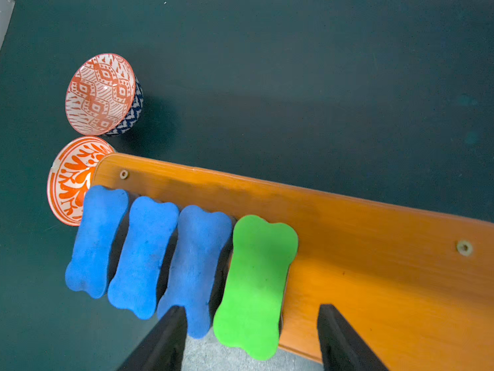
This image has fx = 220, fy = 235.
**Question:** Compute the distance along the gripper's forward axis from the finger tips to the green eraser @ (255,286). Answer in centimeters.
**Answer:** 3.5 cm

